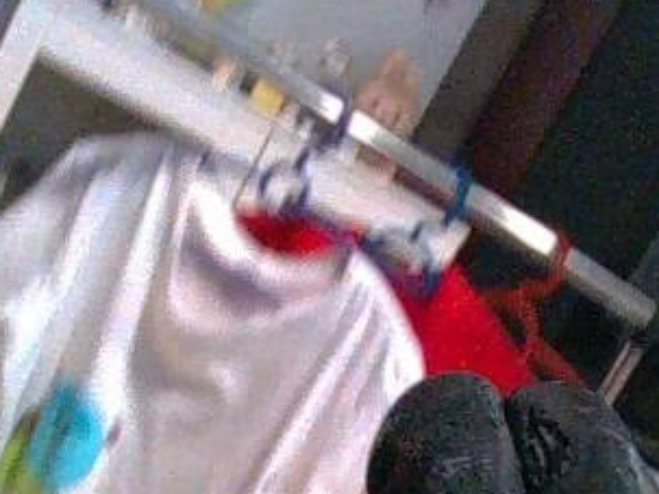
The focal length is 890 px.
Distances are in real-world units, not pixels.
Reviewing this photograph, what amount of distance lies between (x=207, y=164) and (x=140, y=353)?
162mm

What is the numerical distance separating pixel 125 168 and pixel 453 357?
307 millimetres

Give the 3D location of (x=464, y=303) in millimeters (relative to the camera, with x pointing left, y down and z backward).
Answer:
(-117, 50, -756)

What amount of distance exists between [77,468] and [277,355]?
190 mm

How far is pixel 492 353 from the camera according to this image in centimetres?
74.5

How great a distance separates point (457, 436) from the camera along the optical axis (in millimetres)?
73

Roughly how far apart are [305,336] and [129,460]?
7.23 inches

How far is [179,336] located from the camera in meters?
0.711

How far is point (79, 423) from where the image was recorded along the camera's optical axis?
28.54 inches

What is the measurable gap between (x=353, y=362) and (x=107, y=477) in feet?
0.750

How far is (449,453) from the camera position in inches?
2.76

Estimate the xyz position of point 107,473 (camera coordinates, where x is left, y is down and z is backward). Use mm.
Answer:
(181, 187, -730)

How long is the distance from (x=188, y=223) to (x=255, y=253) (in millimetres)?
58

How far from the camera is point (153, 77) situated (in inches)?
44.71

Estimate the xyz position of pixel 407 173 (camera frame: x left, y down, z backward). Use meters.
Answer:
(-0.068, -0.061, -0.766)

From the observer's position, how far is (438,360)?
0.740m

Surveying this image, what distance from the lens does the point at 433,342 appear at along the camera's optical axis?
74.4cm

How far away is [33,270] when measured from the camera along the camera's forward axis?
73.6cm
